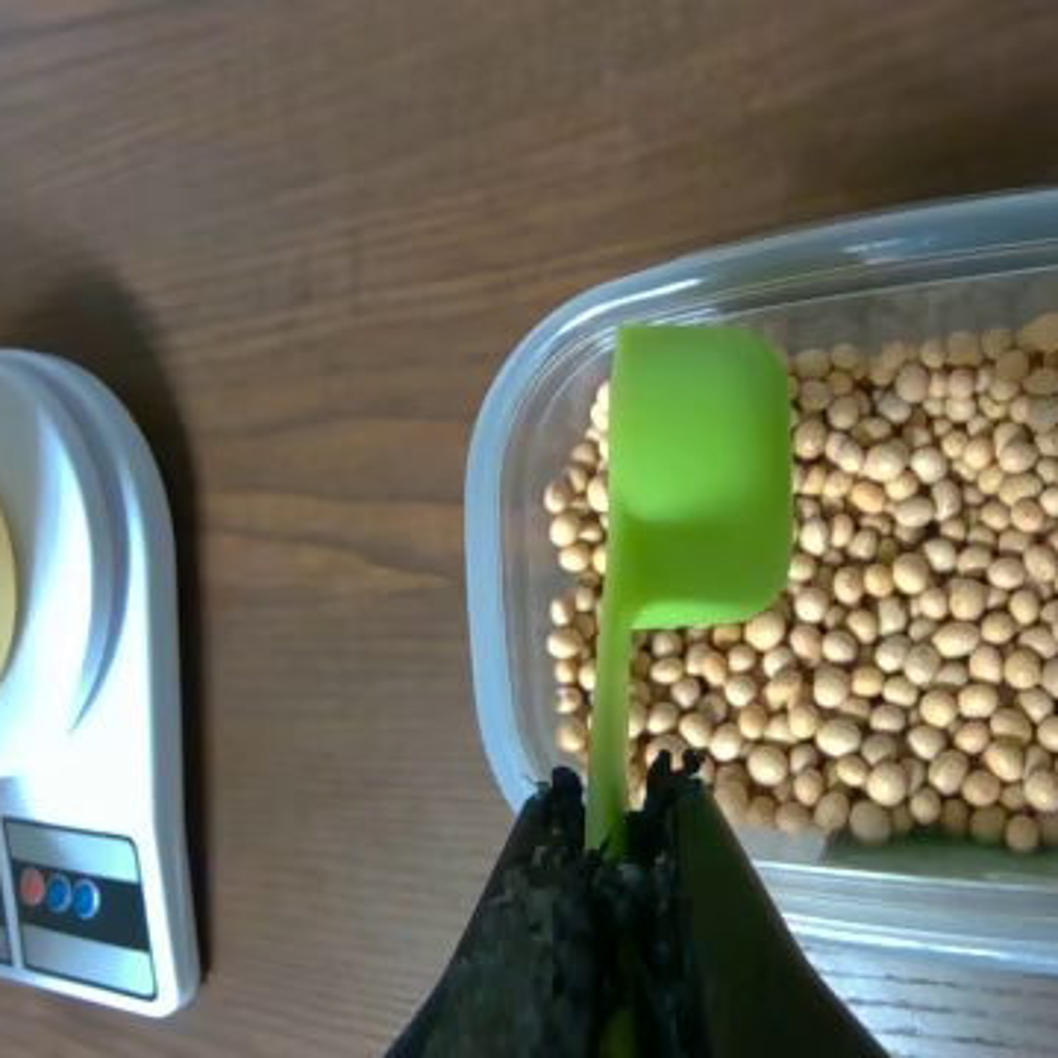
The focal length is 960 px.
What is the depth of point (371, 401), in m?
0.288
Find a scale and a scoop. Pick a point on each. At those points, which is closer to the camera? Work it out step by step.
Scale: pixel (27, 812), depth: about 32.2 cm
Scoop: pixel (700, 383), depth: about 11.6 cm
Compare the depths: 11.6 < 32.2
Answer: scoop
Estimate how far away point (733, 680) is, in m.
0.184
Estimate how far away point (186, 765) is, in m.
0.319
